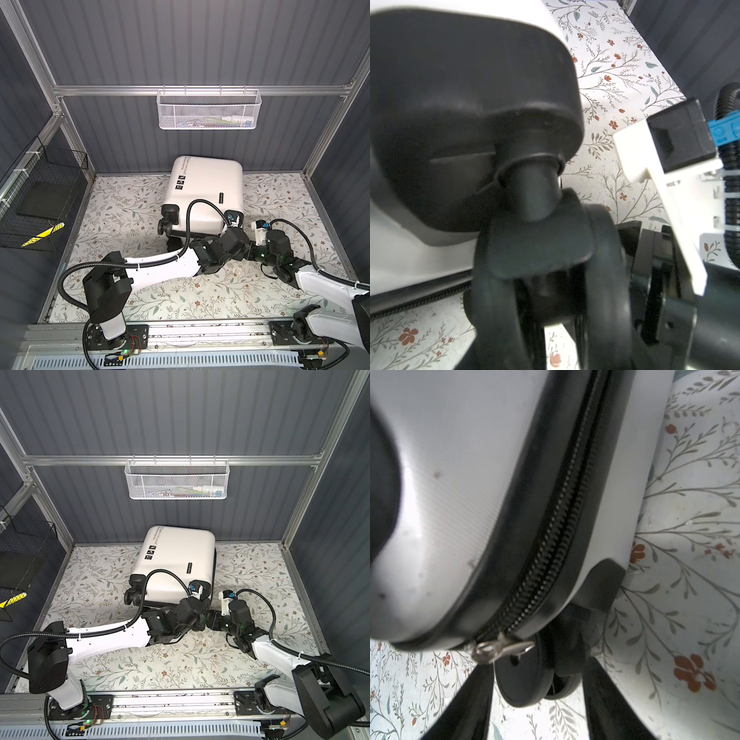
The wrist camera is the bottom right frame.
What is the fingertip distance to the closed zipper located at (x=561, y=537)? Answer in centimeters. 6.2cm
